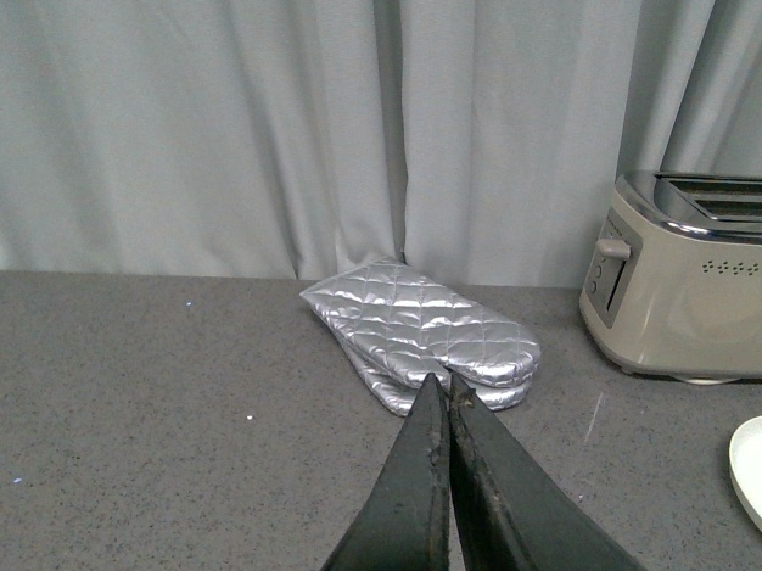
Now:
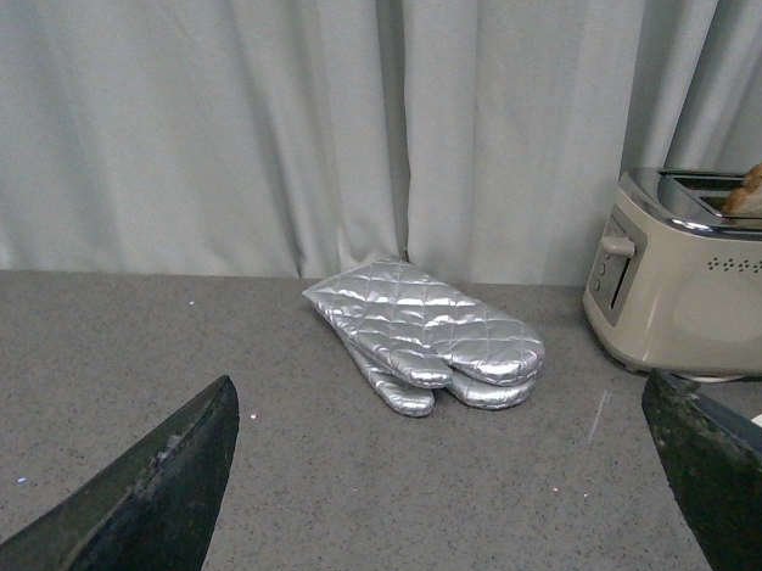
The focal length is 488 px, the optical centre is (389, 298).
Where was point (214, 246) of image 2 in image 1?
[212, 247]
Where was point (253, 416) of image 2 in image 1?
[250, 417]
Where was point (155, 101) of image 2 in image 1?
[153, 102]
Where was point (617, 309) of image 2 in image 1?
[613, 311]
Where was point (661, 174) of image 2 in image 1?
[657, 177]
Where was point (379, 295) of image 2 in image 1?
[376, 296]
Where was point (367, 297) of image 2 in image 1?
[363, 299]
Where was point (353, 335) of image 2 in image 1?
[350, 336]
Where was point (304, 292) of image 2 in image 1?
[301, 294]
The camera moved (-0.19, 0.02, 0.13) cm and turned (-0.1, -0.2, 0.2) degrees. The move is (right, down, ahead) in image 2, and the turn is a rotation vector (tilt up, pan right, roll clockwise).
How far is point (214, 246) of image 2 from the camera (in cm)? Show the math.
Match in image 1: (212, 247)
Lens distortion: small
With the camera's turn undone = (212, 247) rotated by (0.1, 0.2, -0.2) degrees = (214, 247)
Shift in y = 247 - 246 = 1 px, too small to triangulate
Depth by eye: about 66.0 cm
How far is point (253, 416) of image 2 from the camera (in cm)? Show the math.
Match in image 1: (250, 417)
Lens distortion: small
With the camera's turn undone = (250, 417) rotated by (0.1, 0.2, -0.2) degrees = (252, 416)
Shift in x = 252 - 253 = -1 px, too small to triangulate
Depth by eye: about 46.6 cm
